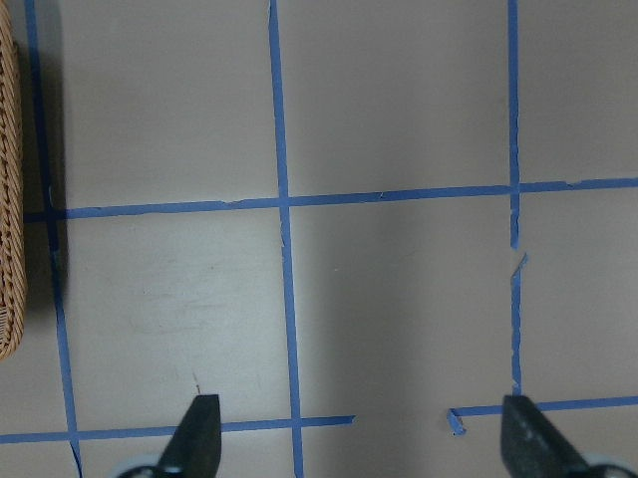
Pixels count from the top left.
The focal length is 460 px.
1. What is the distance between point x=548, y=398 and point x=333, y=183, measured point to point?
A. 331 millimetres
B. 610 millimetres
A.
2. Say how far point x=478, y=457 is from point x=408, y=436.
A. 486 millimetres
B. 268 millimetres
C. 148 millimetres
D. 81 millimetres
D.
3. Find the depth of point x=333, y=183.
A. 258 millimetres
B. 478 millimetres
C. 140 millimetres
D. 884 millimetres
B.
